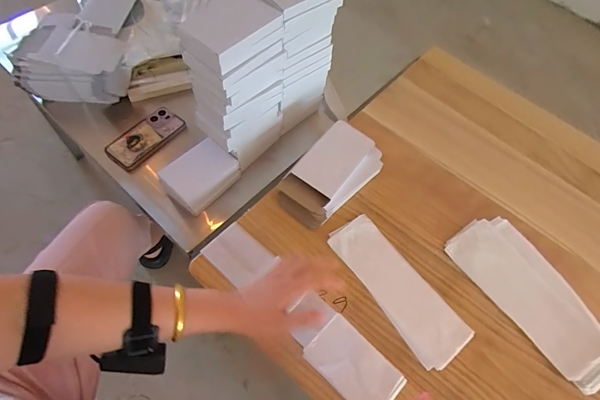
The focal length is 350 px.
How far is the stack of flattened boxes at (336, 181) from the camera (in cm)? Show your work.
Edge pixels: (290, 214), (367, 136)
Actual span: about 19.6 cm
Span in the image = sqrt((367 - 290)^2 + (214 - 136)^2) = 110 px
Depth = focal length * actual span / span in the image = 350 * 19.6 / 110 = 62.4 cm
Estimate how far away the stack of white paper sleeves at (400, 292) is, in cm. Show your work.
Edge pixels: (338, 228), (455, 356)
Actual span: about 28.4 cm
Span in the image = sqrt((455 - 338)^2 + (356 - 228)^2) = 173 px
Depth = focal length * actual span / span in the image = 350 * 28.4 / 173 = 57.5 cm
